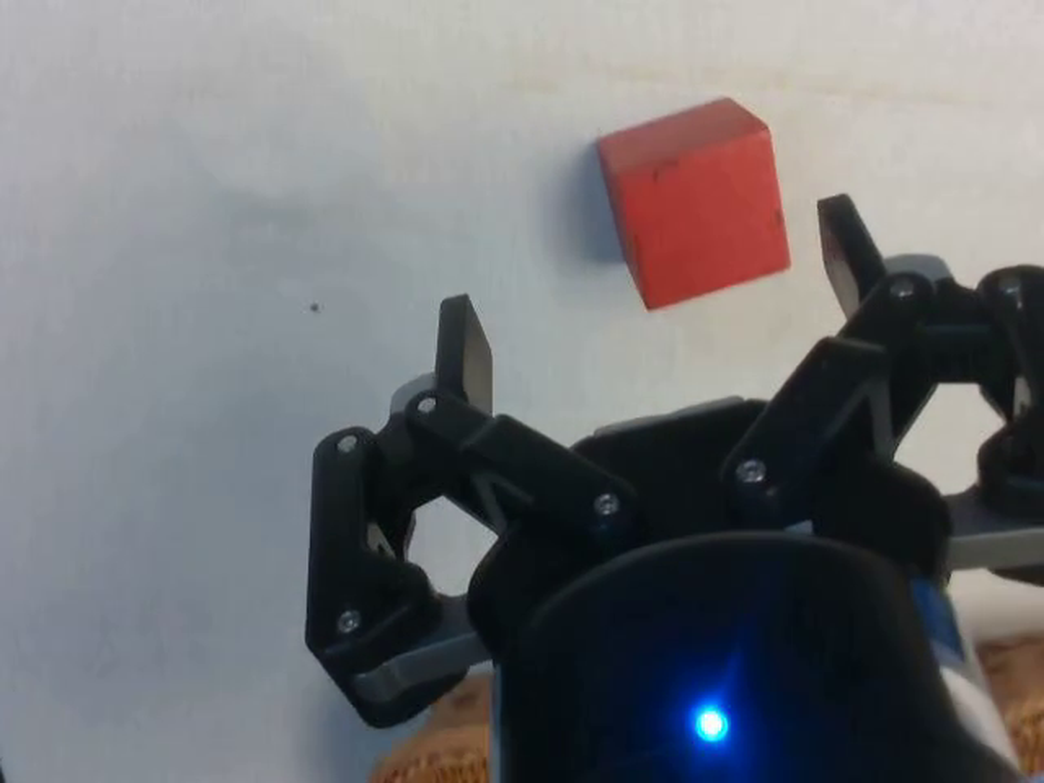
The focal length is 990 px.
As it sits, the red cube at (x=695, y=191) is 50 millimeters tall.
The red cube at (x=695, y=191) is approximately 52 millimeters in width.
